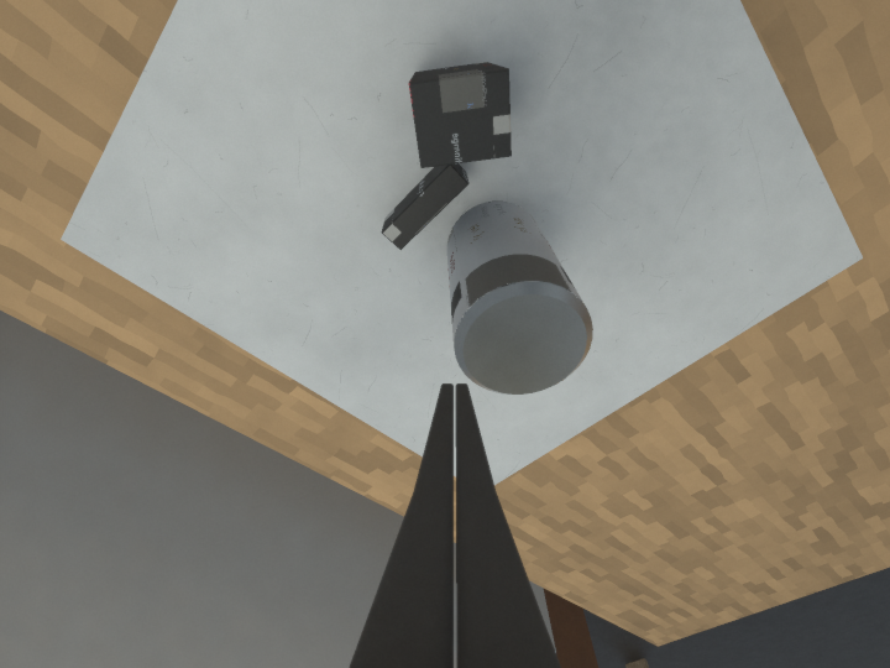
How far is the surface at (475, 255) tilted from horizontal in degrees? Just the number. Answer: 90
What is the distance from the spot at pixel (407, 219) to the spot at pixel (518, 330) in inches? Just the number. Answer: 4.3
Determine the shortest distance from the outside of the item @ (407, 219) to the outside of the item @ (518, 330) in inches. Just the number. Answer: 0.7
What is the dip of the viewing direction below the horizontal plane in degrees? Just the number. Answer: 55
